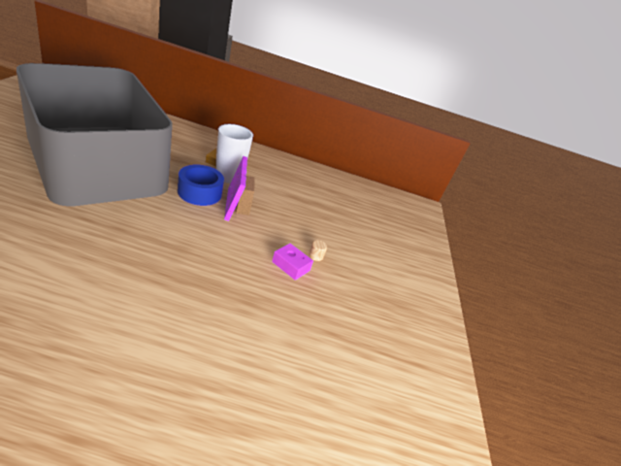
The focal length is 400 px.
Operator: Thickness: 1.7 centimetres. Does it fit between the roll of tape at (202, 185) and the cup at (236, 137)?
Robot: yep
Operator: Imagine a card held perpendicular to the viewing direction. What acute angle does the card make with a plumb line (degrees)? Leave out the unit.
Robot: 35
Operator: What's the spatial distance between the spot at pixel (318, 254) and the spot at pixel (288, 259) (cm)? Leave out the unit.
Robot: 8.3
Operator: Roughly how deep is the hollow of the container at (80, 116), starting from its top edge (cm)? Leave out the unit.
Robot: 15.8
